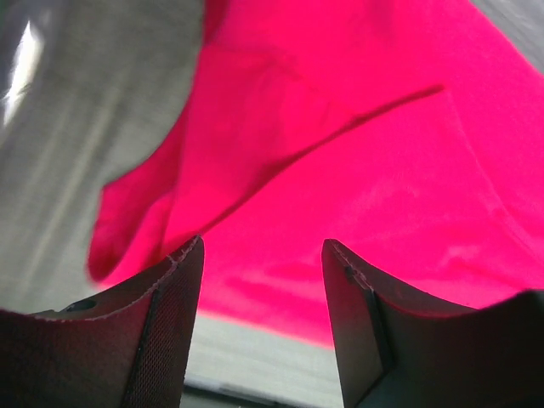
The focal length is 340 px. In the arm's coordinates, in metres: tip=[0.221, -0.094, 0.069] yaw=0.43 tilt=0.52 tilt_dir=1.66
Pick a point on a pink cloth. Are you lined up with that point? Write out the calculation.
Pink cloth: at (375, 125)
Spot straight below the gripper: (248, 202)
Gap right in the image ≈ 0.072 m
Gap up in the image ≈ 0.045 m
Image right, in the arm's axes = (cos(yaw), sin(yaw)) = (cos(0.43), sin(0.43)) = (0.909, 0.417)
Image up, in the arm's axes = (-sin(yaw), cos(yaw)) = (-0.417, 0.909)
Move = gap right * image right + gap up * image up = 0.072 * (0.909, 0.417) + 0.045 * (-0.417, 0.909) = (0.047, 0.071) m
Goal = tip + move = (0.221, -0.094) + (0.047, 0.071) = (0.268, -0.023) m
Length of the move = sqrt(0.047^2 + 0.071^2) = 0.085 m
Lined up (within 0.02 m)? 0.085 >= 0.02, so no
